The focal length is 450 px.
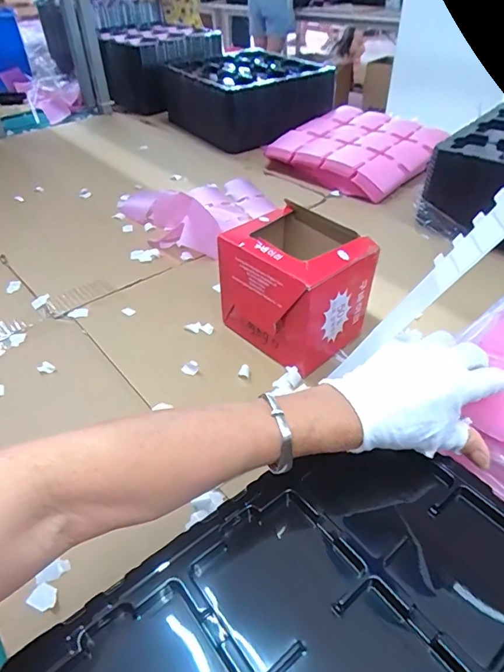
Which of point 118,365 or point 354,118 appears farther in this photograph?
point 354,118

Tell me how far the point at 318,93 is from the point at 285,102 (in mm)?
87

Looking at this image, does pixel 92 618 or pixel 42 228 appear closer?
pixel 92 618

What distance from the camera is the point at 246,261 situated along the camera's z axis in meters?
0.515

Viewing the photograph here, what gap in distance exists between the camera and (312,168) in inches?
37.81

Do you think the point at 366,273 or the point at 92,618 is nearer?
the point at 92,618

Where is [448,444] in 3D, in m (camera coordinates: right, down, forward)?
(0.155, 0.085, 0.356)

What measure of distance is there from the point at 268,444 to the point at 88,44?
1588 millimetres

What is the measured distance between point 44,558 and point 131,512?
0.053m

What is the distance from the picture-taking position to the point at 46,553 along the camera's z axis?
0.261 metres

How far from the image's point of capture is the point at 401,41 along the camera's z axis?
2332 millimetres

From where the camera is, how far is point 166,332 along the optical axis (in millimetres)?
624

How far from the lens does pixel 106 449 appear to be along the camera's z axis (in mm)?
269

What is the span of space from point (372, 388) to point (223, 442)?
0.129 meters

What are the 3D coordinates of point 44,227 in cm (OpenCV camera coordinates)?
(-48.1, -25.2, 104.5)

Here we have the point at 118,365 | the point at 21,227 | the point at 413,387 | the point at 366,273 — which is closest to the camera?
the point at 413,387

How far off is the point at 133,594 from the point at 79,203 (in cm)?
95.9

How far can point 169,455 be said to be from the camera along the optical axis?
0.284 meters

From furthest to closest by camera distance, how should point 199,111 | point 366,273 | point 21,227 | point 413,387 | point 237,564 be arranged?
point 199,111
point 21,227
point 366,273
point 237,564
point 413,387

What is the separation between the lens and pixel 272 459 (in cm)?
31.7

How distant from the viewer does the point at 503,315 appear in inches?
18.93

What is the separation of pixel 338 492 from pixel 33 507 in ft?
0.786

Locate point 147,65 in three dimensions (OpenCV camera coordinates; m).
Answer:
(-0.313, -0.809, 1.348)
